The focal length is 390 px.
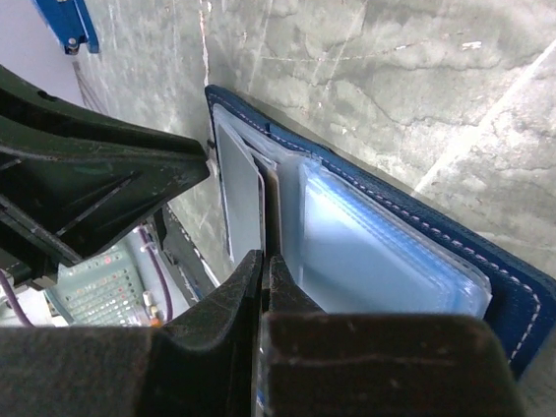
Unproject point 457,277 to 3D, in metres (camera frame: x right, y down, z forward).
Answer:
(0.041, 0.016, 0.088)

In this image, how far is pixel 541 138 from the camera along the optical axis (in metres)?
0.068

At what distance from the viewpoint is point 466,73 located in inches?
2.99

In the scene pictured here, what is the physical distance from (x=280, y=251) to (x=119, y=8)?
241mm

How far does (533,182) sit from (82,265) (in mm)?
828

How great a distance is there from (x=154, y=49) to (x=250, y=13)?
13.2 cm

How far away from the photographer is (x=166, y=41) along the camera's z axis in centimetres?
21.9

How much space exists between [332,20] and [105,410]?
10.2 cm

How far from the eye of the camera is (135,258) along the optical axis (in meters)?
0.826

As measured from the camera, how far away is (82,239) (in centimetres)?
19.8

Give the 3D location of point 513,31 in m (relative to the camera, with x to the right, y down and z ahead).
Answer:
(0.041, -0.031, 0.067)

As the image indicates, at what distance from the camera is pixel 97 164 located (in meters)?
0.179

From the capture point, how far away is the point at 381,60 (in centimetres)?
9.3

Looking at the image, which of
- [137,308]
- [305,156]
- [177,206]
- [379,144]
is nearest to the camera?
[379,144]

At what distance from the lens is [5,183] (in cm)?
16.3

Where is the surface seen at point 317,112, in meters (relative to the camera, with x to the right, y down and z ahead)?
(0.012, -0.030, 0.122)

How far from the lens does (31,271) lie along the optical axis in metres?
0.183

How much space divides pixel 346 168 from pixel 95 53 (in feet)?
1.332

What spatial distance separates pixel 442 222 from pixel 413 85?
0.033m

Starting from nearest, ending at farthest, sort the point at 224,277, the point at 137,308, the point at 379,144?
1. the point at 379,144
2. the point at 224,277
3. the point at 137,308

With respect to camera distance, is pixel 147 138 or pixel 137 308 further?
pixel 137 308

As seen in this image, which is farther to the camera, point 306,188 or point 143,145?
point 143,145
